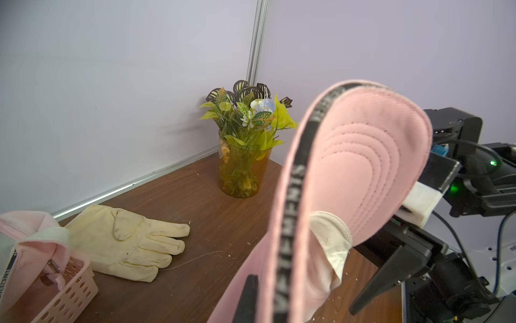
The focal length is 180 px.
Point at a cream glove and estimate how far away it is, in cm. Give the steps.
Location: (129, 247)
Edges: (116, 276), (131, 212)
Span in pixels = √((131 − 116)² + (276 − 212)²) = 66 px
Actual span ≈ 13.3 cm
Distance from the camera = focal length × actual span ÷ span in pixels = 180 × 13.3 ÷ 66 = 36.3 cm
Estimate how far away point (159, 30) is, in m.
0.409
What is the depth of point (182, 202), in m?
0.498
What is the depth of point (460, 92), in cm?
44.2
